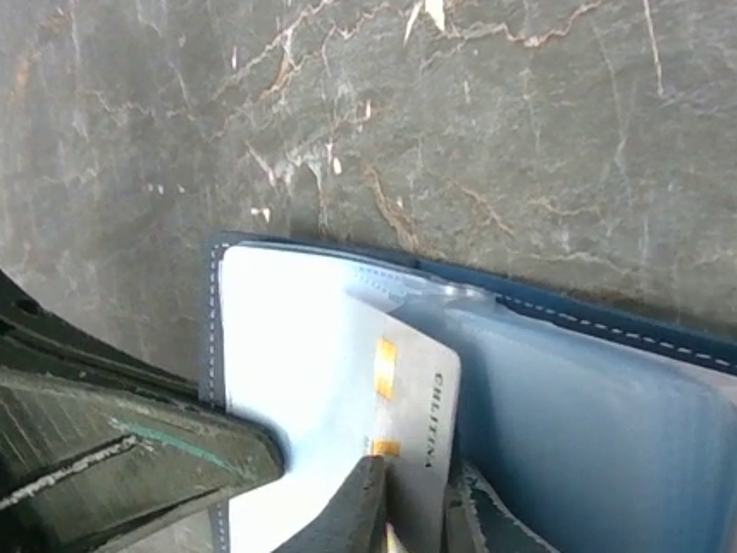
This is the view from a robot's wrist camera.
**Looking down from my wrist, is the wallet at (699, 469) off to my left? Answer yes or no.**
no

